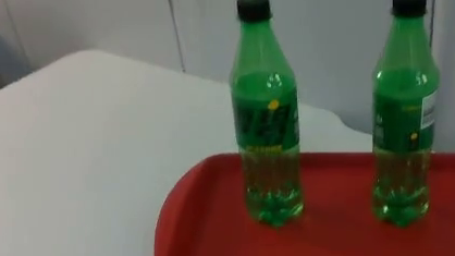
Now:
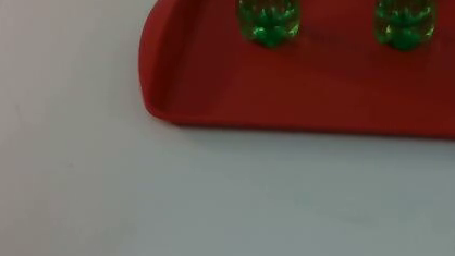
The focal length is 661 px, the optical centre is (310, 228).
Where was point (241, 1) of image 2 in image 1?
[248, 189]
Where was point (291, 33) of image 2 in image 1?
[295, 214]
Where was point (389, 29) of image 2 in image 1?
[386, 208]
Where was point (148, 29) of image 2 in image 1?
[163, 217]
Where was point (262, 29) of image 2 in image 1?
[268, 213]
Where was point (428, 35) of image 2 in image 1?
[423, 212]
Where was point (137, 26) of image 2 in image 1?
[153, 211]
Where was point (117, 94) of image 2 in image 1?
out of view
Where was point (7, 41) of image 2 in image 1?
[30, 231]
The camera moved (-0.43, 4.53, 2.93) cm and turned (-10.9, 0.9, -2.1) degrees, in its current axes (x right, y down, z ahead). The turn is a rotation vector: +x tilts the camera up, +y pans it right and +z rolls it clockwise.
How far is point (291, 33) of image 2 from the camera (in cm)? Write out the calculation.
Same point in image 1: (295, 214)
Lens distortion: small
Without the rotation = (295, 214) rotated by (10.9, -0.9, 2.1) degrees = (287, 85)
Shift in y = 85 - 33 = 52 px
Pixels from centre = 85 - 228 = -143 px
Depth = (focal length * move down - pixels from centre * move ahead) / shift = (661 * 4.53 - (-143) * 2.93) / 52 = (2994.33 - (-418.99)) / 52 = 3413.32 / 52 = 65.6 cm
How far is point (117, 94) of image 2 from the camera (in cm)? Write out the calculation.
Same point in image 1: out of view, so can't triangulate
Estimated depth ~ 63.0 cm
